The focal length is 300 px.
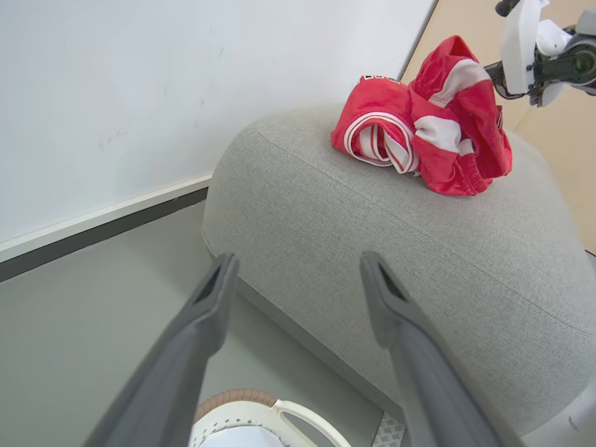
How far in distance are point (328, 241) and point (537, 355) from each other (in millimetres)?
255

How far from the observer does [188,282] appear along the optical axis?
0.579 m

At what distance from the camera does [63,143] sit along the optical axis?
437 mm

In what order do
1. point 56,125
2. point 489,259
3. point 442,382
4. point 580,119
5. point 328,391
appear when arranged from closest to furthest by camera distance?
1. point 442,382
2. point 489,259
3. point 56,125
4. point 328,391
5. point 580,119

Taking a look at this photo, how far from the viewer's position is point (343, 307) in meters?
0.393

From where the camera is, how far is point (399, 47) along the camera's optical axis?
4.345 feet

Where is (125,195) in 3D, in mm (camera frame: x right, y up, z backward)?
(-337, 55, -584)

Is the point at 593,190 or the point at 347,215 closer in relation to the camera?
the point at 347,215

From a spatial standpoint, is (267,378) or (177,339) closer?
(177,339)

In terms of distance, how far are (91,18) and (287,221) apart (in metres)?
0.369

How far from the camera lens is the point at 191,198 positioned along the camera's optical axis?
748 mm

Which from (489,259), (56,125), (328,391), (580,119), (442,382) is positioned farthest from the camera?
(580,119)

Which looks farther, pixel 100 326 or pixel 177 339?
pixel 100 326

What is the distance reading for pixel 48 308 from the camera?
45.3cm

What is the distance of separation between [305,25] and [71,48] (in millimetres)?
541

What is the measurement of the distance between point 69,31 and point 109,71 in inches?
2.80

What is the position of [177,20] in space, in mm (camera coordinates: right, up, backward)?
(-192, 326, -485)

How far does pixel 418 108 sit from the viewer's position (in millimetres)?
359

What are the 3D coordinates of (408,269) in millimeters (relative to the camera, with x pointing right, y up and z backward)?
(127, -52, -345)

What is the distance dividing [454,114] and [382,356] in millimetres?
309

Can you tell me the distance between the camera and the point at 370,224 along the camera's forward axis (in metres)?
0.362

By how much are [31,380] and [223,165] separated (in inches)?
15.46

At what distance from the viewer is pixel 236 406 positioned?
315 mm
